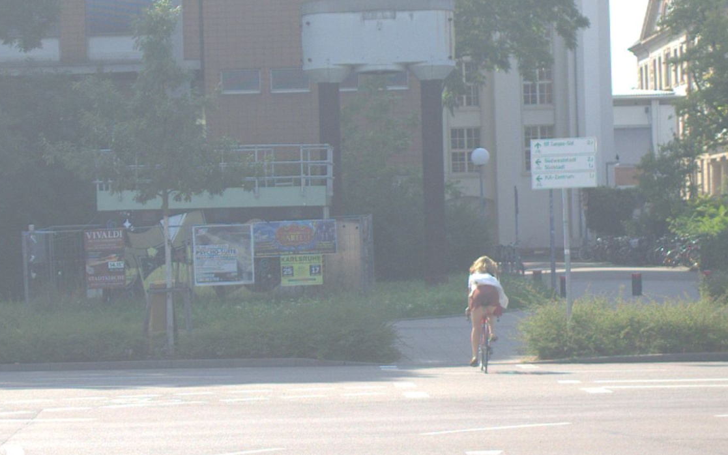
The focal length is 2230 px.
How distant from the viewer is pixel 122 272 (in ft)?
149

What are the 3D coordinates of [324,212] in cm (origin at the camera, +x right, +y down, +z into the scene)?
(-81, -30, 4604)

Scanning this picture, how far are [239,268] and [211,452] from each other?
94.6ft

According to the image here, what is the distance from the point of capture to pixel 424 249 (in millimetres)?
55711

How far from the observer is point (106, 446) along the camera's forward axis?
1712 centimetres

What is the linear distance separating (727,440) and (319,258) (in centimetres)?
2937

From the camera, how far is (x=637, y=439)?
16273 millimetres

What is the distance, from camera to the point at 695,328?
110 ft

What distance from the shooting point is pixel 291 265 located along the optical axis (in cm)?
4598

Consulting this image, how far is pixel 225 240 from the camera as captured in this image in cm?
4495

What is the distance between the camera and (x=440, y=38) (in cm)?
5191

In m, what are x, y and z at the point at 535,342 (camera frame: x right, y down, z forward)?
(2.82, 1.88, 36.86)

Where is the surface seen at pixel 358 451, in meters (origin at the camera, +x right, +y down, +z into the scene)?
(-0.04, 1.57, 15.74)

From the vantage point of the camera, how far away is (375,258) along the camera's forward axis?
46.5 metres
